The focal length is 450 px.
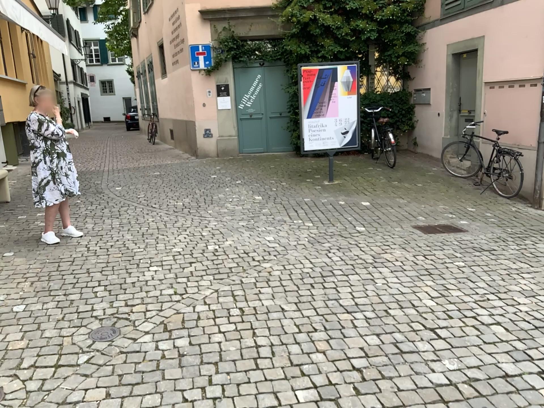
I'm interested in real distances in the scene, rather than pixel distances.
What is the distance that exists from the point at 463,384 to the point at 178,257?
2.74 m

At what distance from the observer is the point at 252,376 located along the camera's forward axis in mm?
2438

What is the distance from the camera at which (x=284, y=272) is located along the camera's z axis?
3.95 meters

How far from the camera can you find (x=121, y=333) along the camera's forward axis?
290cm

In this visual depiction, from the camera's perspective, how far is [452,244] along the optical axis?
472 cm

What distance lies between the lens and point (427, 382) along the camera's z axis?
7.85 feet

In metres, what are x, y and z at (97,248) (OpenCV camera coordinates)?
(-1.70, 0.44, 4.54)

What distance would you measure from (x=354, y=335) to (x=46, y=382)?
1.78 meters

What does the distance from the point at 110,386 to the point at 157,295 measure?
3.80 ft

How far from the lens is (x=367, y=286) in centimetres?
362

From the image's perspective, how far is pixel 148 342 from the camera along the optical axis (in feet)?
9.18

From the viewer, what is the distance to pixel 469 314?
3.16 meters

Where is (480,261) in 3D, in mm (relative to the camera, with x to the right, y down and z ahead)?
(1987, 534, 4242)

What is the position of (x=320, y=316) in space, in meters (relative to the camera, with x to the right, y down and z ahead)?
(0.37, 0.77, 3.12)

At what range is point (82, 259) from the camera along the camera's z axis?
4.23 meters

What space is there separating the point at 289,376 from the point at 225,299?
108cm

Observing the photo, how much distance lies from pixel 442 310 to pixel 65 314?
8.64ft
